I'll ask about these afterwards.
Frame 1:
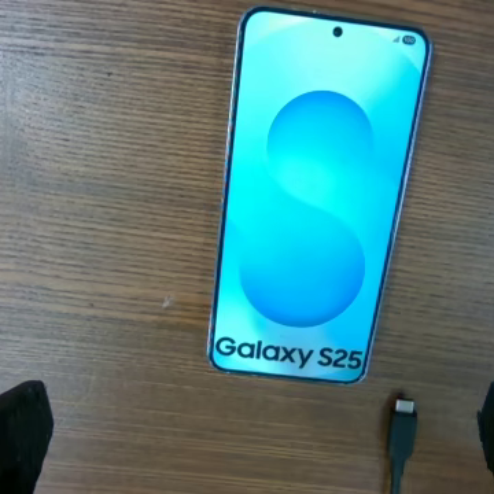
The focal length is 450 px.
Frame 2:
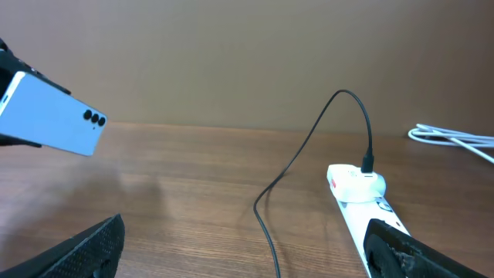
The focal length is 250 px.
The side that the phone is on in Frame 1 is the right.
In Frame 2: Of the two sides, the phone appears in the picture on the left.
